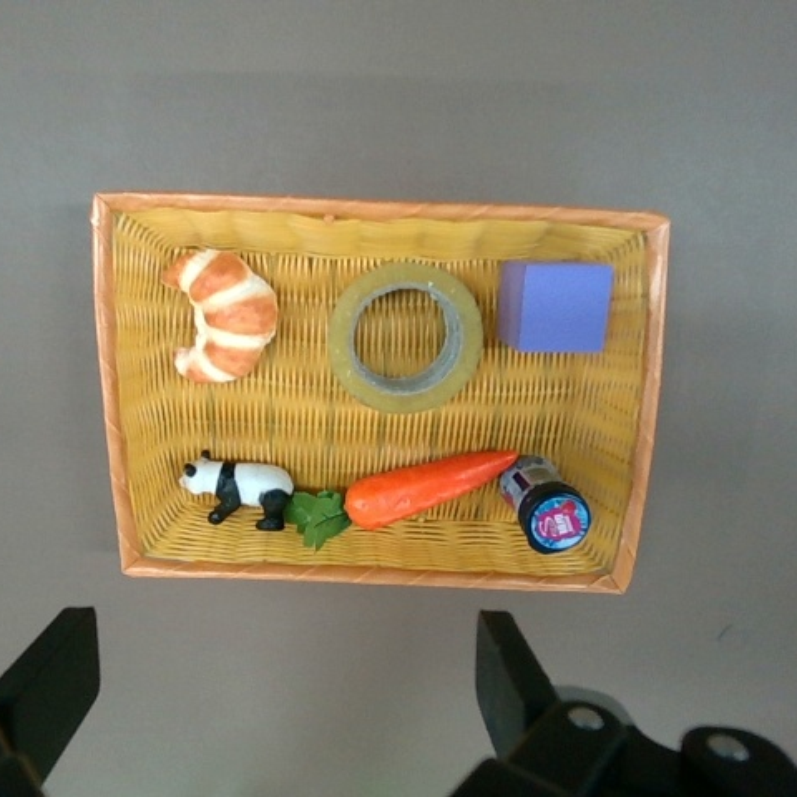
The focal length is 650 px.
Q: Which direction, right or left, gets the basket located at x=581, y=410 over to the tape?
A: left
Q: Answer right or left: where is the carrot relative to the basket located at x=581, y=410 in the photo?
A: left
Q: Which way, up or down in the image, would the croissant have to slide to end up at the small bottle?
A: down
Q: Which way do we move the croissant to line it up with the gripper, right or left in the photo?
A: right
